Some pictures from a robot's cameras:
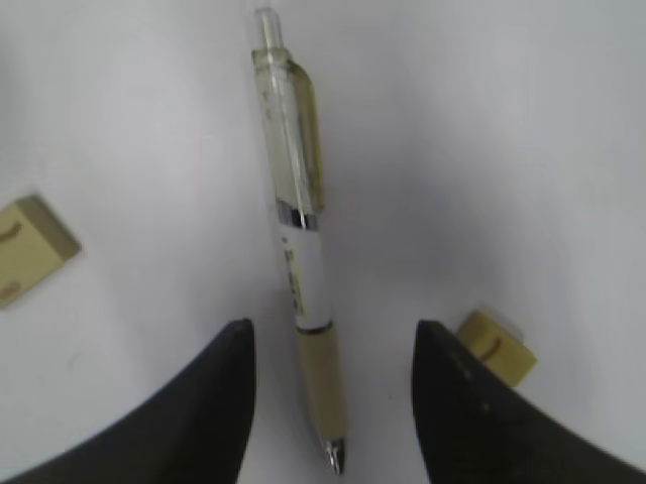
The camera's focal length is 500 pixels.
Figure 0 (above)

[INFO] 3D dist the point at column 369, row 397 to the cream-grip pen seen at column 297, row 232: 65 mm
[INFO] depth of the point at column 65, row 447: 162 mm
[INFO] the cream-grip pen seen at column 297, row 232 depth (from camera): 143 mm
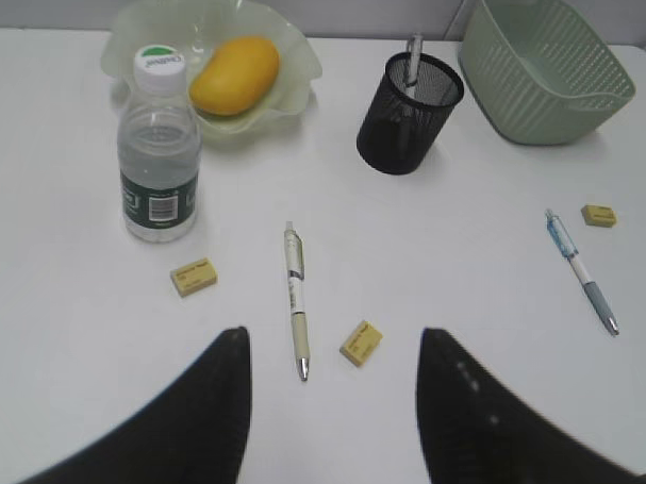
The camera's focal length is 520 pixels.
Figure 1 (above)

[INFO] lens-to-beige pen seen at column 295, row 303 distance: 437 mm
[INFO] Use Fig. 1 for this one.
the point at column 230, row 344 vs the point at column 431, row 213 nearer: The point at column 230, row 344
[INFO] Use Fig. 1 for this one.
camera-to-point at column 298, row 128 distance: 566 mm
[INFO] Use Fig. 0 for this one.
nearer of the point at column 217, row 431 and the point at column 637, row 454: The point at column 217, row 431
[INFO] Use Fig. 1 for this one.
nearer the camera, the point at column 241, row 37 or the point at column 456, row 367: The point at column 456, row 367
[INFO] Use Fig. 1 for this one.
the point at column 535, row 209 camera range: 583 mm
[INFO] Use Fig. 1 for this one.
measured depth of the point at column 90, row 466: 69 mm
